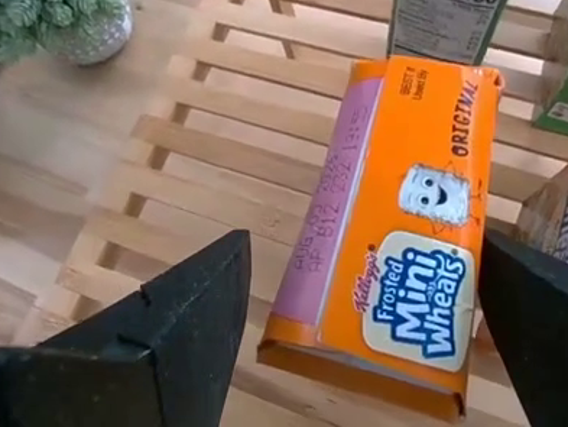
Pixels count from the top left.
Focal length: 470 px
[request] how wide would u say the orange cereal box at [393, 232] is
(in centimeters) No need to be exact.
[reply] It's about 4 centimeters across.
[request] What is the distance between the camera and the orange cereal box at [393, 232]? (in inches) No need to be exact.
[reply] The camera is 4 inches from the orange cereal box at [393, 232].
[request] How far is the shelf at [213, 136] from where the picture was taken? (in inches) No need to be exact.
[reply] I'd say 10 inches.
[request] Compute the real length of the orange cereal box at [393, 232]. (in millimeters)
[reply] It's 74 millimeters long.
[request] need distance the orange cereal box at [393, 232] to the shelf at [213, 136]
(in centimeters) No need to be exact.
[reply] 17 centimeters or so.
